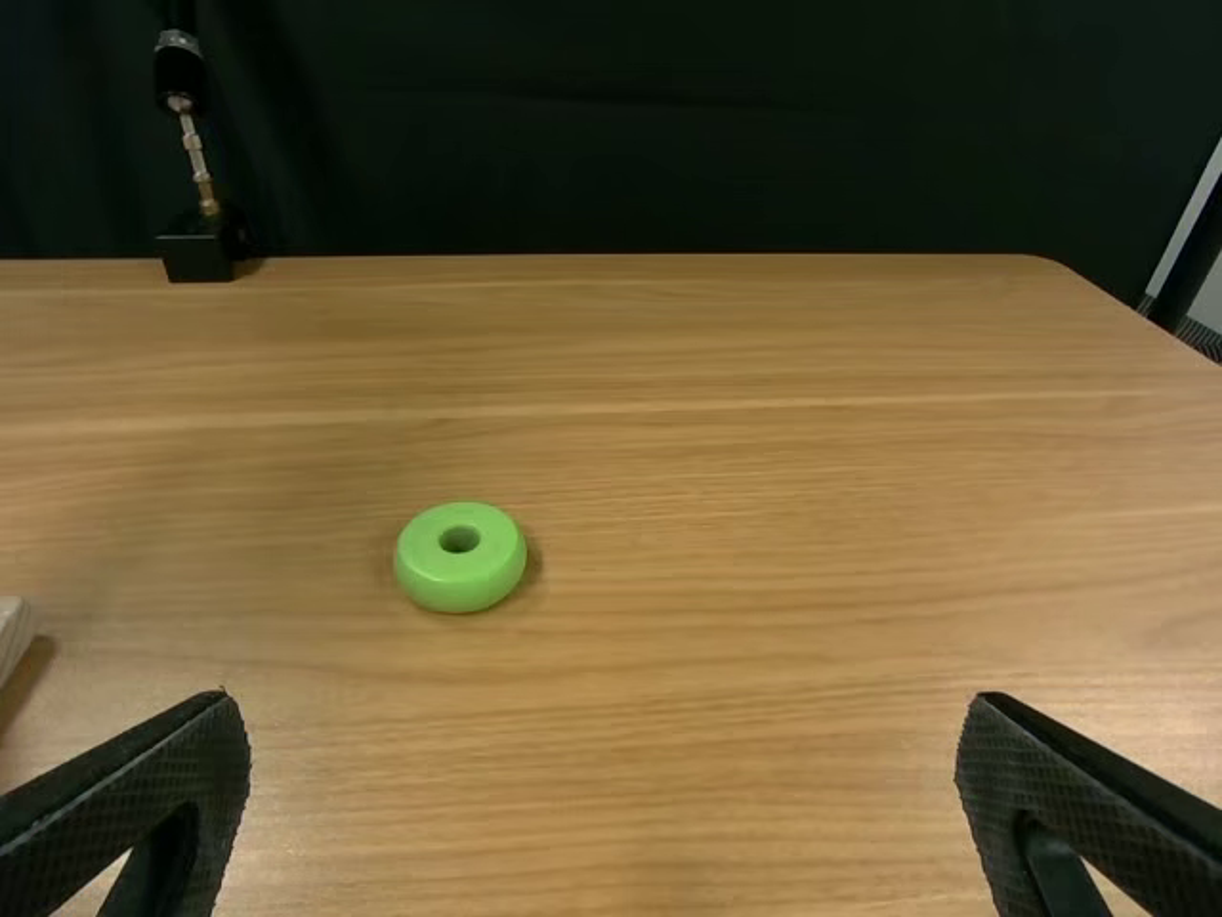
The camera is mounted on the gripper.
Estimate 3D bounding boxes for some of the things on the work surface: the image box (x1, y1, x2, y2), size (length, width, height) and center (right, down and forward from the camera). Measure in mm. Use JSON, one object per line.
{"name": "green toy ring", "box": [395, 502, 527, 613], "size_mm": [50, 47, 20], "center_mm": [-60, 43, 303]}

